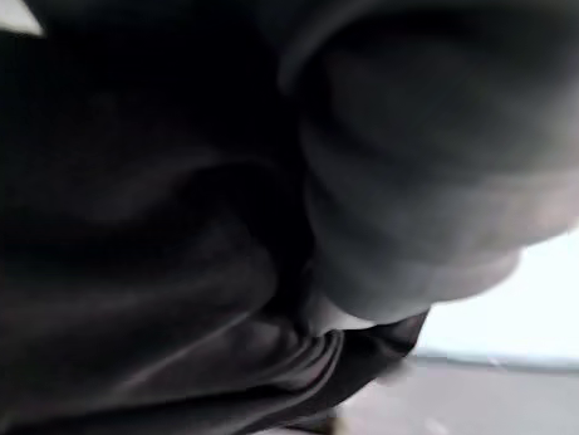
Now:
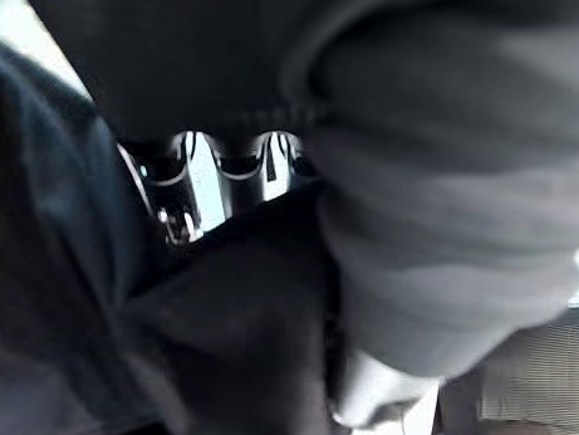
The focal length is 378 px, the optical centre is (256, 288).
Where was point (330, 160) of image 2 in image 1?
on the gripper
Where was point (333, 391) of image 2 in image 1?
on the gripper
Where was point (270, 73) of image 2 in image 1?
on the gripper
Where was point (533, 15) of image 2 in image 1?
on the gripper
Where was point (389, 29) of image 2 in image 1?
on the gripper
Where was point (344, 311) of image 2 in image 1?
on the gripper
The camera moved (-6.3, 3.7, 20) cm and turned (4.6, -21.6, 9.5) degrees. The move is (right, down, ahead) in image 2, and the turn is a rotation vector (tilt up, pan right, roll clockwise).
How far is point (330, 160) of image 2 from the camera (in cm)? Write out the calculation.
Match in image 1: it moves with the camera, so can't triangulate
Estimated depth ~ 6.3 cm
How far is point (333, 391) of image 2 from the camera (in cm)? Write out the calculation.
Match in image 1: it moves with the camera, so can't triangulate
Estimated depth ~ 9.8 cm
